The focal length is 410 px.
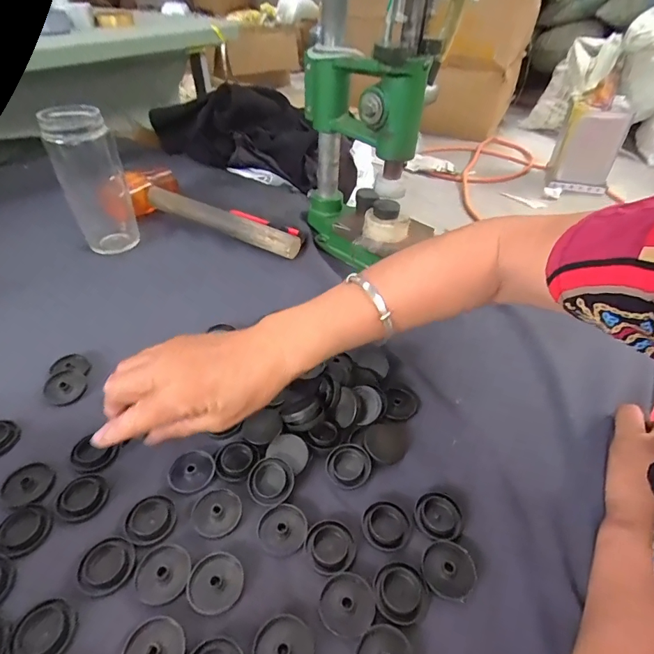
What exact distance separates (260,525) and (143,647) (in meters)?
0.087

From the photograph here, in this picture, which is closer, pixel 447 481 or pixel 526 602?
pixel 526 602

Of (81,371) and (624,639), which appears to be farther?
(81,371)

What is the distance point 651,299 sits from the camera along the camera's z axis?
0.753 ft

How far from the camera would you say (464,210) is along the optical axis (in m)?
1.804

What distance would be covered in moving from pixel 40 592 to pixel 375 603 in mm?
200

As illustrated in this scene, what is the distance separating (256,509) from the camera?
28.3cm

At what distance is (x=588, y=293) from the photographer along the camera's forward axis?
0.258 meters

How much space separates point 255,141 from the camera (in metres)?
0.681

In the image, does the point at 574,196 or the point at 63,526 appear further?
the point at 574,196

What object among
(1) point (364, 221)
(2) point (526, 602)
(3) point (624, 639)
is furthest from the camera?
(1) point (364, 221)

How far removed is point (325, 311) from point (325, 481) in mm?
127

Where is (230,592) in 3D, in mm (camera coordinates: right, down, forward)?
(-58, 161, 246)

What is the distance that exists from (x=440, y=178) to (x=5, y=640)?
210.6cm

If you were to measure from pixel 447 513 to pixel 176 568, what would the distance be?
0.602 feet

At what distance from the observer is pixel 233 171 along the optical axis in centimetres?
72.0

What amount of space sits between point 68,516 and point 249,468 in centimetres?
12.3

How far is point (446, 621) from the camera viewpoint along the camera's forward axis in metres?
0.239

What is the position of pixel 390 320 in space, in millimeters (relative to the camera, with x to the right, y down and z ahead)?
(49, -5, 316)

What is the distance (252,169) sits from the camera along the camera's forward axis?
0.699 metres

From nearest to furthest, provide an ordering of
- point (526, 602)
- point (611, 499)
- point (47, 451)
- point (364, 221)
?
point (526, 602) < point (611, 499) < point (47, 451) < point (364, 221)

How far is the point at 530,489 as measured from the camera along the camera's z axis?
0.304 m

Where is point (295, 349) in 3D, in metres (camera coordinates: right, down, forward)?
(-0.023, 0.016, 0.296)
